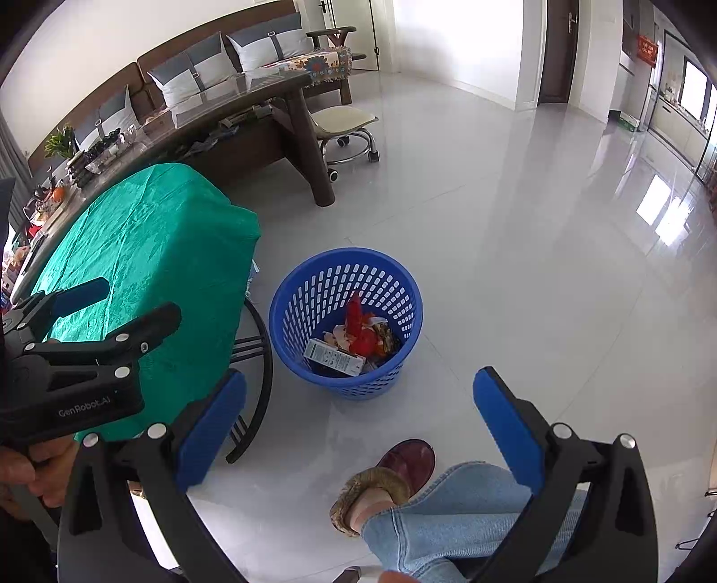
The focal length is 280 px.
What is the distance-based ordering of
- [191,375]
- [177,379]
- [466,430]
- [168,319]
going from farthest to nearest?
[466,430], [191,375], [177,379], [168,319]

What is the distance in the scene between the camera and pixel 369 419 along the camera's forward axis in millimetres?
574

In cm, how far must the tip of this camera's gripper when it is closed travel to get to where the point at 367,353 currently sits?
46.7

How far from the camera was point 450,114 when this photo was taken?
1.37 meters

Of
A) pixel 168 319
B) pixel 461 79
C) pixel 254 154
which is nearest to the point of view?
pixel 168 319

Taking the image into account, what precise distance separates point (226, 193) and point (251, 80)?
1.804 feet

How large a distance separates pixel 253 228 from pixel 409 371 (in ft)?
1.51

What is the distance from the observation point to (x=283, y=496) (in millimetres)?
492

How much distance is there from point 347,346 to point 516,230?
69.7cm

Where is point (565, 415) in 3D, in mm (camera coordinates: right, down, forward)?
(522, 296, 500)

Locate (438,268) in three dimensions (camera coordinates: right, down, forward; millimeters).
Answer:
(233, -82, 765)

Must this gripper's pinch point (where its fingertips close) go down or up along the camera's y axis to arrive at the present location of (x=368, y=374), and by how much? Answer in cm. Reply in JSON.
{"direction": "down", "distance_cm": 7.2}

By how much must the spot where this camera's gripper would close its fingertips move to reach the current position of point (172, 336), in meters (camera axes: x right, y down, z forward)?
(-0.213, 0.008, 0.134)

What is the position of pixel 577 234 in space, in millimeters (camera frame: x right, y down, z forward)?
(836, -238, 784)

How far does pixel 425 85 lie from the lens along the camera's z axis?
5.842 feet

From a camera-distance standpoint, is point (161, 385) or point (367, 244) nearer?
point (161, 385)

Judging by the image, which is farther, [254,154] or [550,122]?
[550,122]

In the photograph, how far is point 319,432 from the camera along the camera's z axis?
0.57m

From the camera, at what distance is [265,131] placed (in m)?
0.89

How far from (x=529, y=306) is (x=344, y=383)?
1.935ft

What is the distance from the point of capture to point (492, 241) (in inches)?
31.46

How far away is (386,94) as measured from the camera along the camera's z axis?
65.12 inches

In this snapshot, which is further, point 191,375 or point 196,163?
point 196,163

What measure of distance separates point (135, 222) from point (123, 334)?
0.36m

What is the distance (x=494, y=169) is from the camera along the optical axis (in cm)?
101.4

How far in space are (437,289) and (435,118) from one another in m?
1.23

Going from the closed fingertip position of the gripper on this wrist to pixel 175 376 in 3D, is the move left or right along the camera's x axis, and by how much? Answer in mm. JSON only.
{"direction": "left", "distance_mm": 213}
